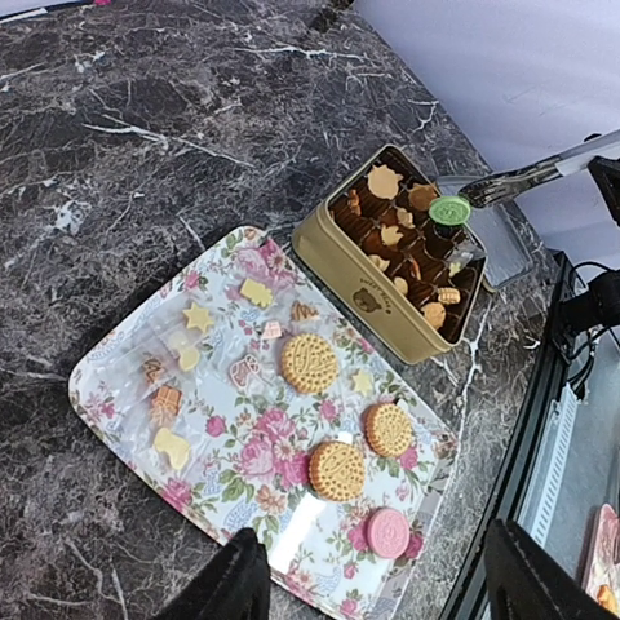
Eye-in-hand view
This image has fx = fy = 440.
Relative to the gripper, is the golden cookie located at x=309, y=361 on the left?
yes

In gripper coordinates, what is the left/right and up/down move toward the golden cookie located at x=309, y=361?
left: 5.1 centimetres, down: 9.0 centimetres

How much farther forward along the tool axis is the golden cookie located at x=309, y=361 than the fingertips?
23.9 centimetres

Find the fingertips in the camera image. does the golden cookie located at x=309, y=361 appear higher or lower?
higher

